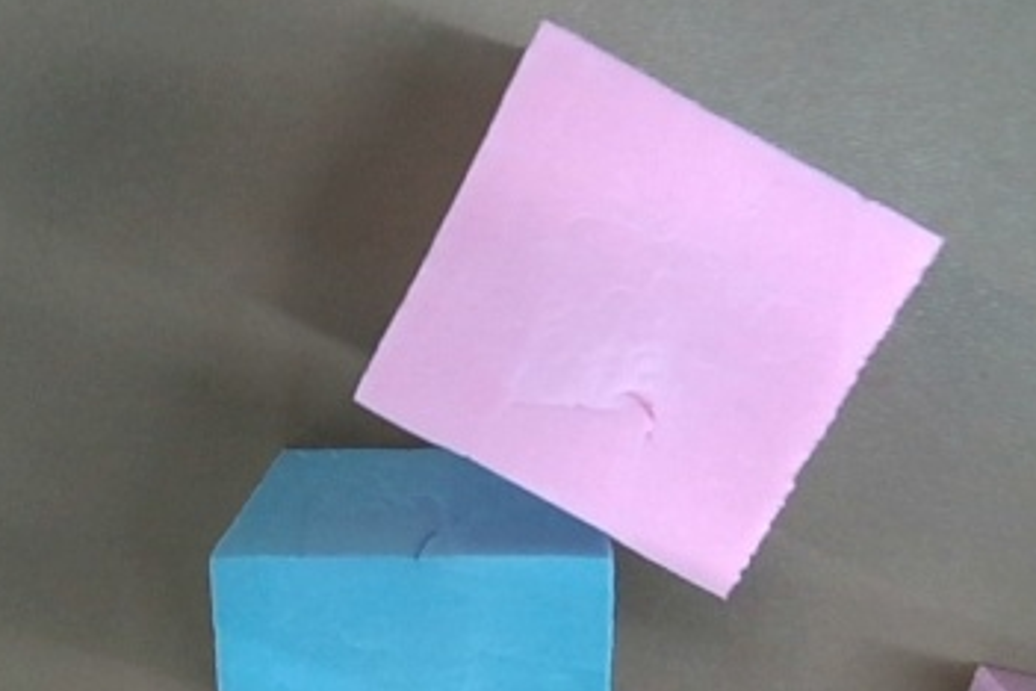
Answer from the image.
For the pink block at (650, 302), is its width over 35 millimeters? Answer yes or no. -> yes
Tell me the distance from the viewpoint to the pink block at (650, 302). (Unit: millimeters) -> 159
